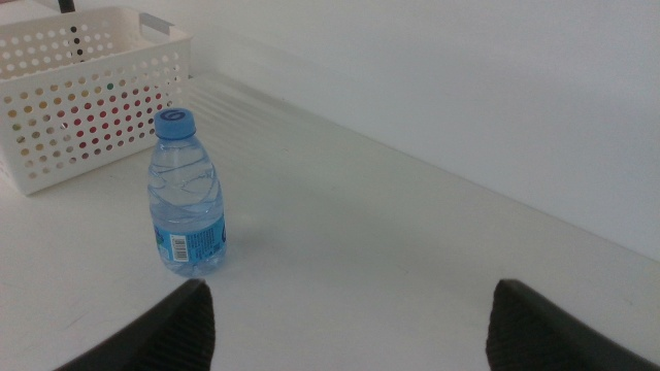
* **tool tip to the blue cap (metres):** 0.314
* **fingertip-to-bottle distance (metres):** 0.331
